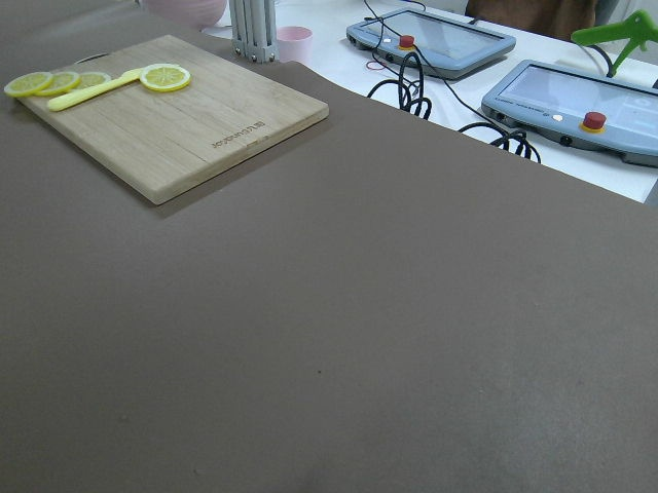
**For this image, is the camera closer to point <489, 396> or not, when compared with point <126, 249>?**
yep

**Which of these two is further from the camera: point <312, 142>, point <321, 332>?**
point <312, 142>

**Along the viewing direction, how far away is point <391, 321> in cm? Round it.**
around 35 centimeters

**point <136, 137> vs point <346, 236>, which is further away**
point <136, 137>

